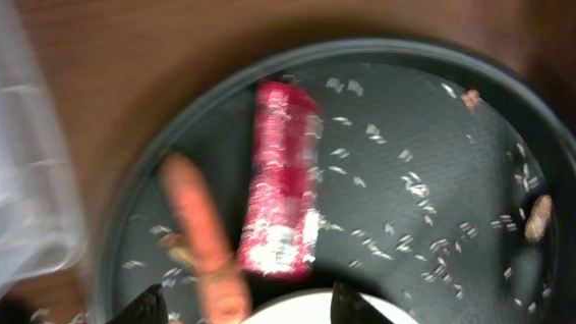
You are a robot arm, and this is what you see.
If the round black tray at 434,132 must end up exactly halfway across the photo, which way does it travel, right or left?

left

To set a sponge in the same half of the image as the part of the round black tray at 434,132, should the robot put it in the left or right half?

right

